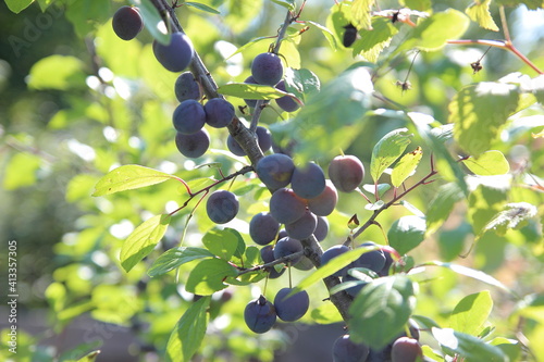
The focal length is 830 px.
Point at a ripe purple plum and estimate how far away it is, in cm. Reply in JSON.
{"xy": [174, 52], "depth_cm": 53.3}
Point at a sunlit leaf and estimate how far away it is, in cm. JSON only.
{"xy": [130, 179], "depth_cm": 58.7}
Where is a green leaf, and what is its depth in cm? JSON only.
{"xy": [328, 122], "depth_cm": 40.3}
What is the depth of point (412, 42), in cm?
48.0
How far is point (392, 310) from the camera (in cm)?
44.4
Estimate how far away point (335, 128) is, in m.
0.398
